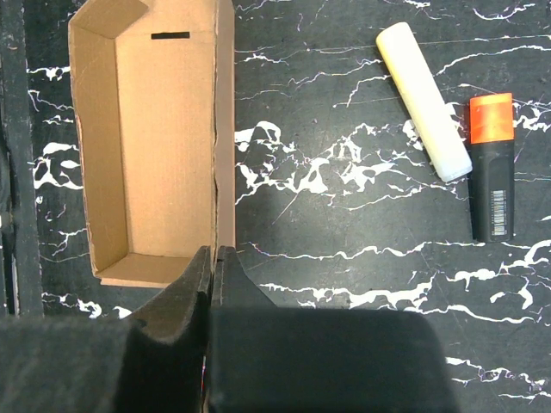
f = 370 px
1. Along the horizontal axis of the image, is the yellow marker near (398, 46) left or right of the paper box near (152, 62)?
Right
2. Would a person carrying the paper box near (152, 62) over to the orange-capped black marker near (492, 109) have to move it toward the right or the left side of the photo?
Right
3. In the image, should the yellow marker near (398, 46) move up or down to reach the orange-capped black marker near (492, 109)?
Down
